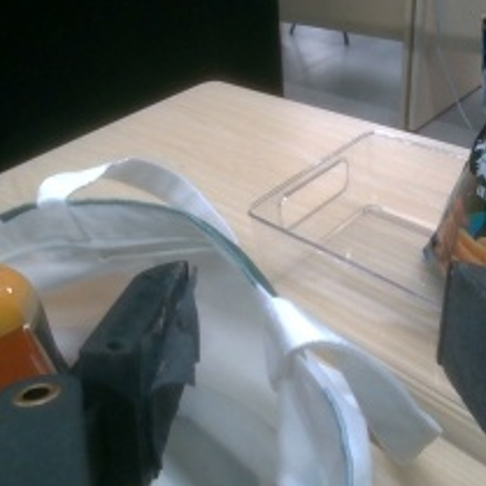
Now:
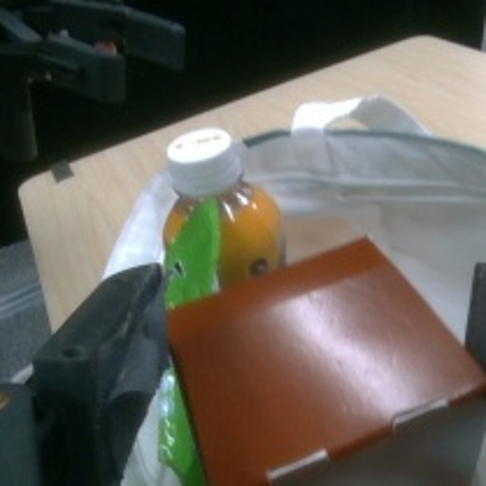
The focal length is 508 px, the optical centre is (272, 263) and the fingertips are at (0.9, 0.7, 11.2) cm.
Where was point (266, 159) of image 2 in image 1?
[26, 231]
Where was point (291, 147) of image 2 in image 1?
[43, 218]
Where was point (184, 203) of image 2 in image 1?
out of view
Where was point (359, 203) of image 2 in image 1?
[120, 262]
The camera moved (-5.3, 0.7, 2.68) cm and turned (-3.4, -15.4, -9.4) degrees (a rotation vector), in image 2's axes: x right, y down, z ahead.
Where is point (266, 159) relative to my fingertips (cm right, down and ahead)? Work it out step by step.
Match in image 1: (26, 231)
Lens distortion: small
With the camera's turn undone = (26, 231) rotated by (3.4, 15.4, 9.4) degrees = (187, 178)
Parallax in x = 187 - 266 = -79 px
Pixels from centre = 187 - 272 = -85 px
Depth = (focal length · move right - pixels from centre · move ahead) / parallax = (508 · (-5.3) - (-85) · 2.68) / (-79) = (-2692.4 - (-227.8)) / (-79) = -2464.6 / (-79) = 31.2 cm
Right of the camera = (x - centre x) · depth / focal length = (266 - 272) · 31.2 / 508 = -0.4 cm
Down from the camera = (y - centre y) · depth / focal length = (159 - 263) · 31.2 / 508 = -6.4 cm
From the fingertips = (right, down, depth) - fingertips = (-0.4, -6.4, 31.2) - (0.9, 0.7, 11.2) = (-1.3, -7.1, 20.0) cm
If I closed now, would that point be between the fingertips? no
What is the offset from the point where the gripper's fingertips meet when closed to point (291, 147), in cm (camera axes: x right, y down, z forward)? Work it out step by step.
Match in image 1: (43, 218)
Lens distortion: small
With the camera's turn undone = (43, 218) rotated by (3.4, 15.4, 9.4) degrees = (203, 168)
Parallax in x = 203 - 291 = -88 px
Pixels from centre = 203 - 272 = -69 px
Depth = (focal length · move right - pixels from centre · move ahead) / parallax = (508 · (-5.3) - (-69) · 2.68) / (-88) = (-2692.4 - (-184.92)) / (-88) = -2507.48 / (-88) = 28.5 cm
Right of the camera = (x - centre x) · depth / focal length = (291 - 272) · 28.5 / 508 = 1.1 cm
Down from the camera = (y - centre y) · depth / focal length = (147 - 263) · 28.5 / 508 = -6.5 cm
From the fingertips = (right, down, depth) - fingertips = (1.1, -6.5, 28.5) - (0.9, 0.7, 11.2) = (0.2, -7.2, 17.3) cm
If I closed now, would that point be between the fingertips? no
